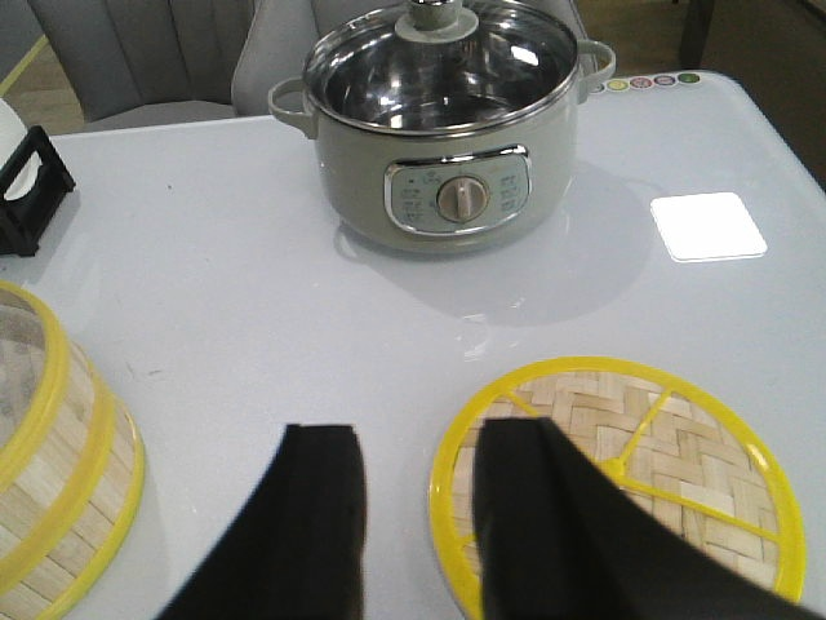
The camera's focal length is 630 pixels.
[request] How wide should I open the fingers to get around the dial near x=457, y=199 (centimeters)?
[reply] about 4.1 centimeters
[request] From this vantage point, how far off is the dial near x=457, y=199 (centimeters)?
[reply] about 50.6 centimeters
